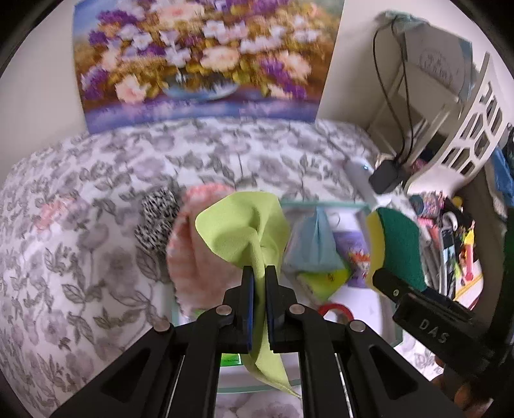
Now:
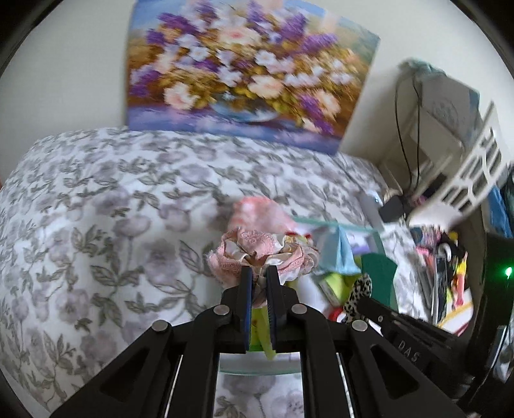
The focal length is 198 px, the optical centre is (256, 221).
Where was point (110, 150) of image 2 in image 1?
[73, 160]
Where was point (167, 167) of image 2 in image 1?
[124, 166]
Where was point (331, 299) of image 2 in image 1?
[311, 298]
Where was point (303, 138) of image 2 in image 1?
[273, 107]
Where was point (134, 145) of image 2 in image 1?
[94, 150]
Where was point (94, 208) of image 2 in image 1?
[60, 224]
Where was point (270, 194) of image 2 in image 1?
[234, 176]
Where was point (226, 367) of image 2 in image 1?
hidden
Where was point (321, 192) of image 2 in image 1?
[297, 165]
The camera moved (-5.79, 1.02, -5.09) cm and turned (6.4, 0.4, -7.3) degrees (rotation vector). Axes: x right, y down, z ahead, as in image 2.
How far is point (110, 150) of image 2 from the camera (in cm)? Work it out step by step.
Match in image 1: (73, 160)
Lens distortion: too large to triangulate
Depth by eye ≈ 35.9 cm
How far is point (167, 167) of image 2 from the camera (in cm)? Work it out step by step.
Match in image 1: (124, 166)
Lens distortion: too large to triangulate
Depth by eye ≈ 36.1 cm
